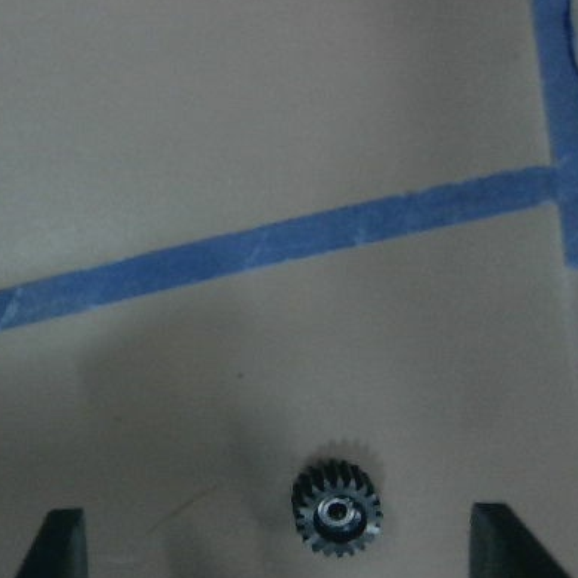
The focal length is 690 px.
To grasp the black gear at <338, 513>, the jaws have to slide right.
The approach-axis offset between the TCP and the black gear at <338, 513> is 1.9 centimeters.
